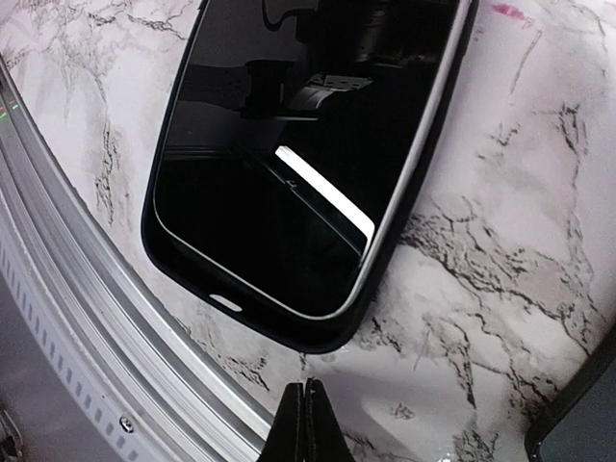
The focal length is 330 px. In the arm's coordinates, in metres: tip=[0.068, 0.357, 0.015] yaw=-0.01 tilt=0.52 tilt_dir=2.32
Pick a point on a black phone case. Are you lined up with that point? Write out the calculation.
Black phone case: pixel (315, 337)
Going straight down, the gripper lands at: (309, 389)
Gap right in the picture ≈ 0.006 m
Gap up in the picture ≈ 0.024 m
Picture right, in the arm's axes = (cos(yaw), sin(yaw)) = (cos(-0.01), sin(-0.01)) = (1.000, -0.010)
Picture up, in the arm's axes = (-sin(yaw), cos(yaw)) = (0.010, 1.000)
Move = gap right * picture right + gap up * picture up = 0.006 * (1.000, -0.010) + 0.024 * (0.010, 1.000) = (0.006, 0.024) m
Target = tip + move = (0.068, 0.357) + (0.006, 0.024) = (0.074, 0.381) m
Distance to move = sqrt(0.006^2 + 0.024^2) = 0.025 m
Lined up (within 0.02 m)? 0.025 >= 0.02, so no
